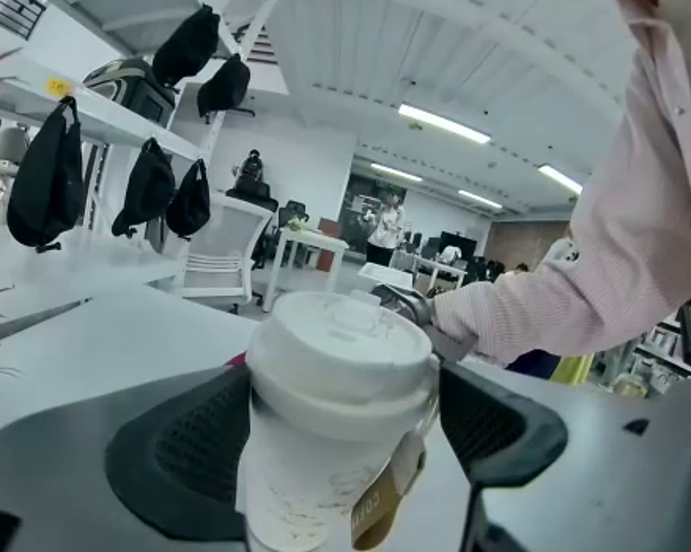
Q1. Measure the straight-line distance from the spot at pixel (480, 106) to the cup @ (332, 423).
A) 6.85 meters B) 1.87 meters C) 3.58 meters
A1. C

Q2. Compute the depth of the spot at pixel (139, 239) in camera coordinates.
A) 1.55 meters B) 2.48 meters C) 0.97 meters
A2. C

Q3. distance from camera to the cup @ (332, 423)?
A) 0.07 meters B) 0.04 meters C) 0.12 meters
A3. A

